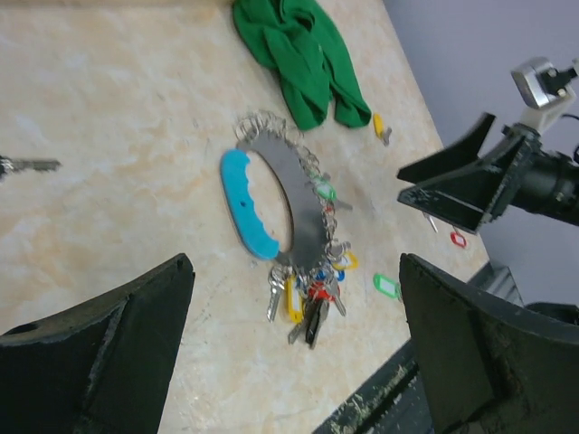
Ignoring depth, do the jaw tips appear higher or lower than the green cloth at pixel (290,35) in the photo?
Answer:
lower
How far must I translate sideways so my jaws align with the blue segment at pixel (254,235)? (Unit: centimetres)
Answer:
left by 4.0
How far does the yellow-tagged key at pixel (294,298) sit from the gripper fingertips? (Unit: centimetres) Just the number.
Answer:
21.0
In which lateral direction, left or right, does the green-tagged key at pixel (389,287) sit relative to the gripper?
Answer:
right
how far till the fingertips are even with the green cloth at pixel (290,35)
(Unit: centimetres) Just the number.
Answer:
34.8
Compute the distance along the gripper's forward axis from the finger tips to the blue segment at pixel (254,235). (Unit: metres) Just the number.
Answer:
0.122
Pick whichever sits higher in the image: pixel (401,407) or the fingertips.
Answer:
the fingertips
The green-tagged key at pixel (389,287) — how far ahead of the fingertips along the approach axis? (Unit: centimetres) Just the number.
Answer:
15.1
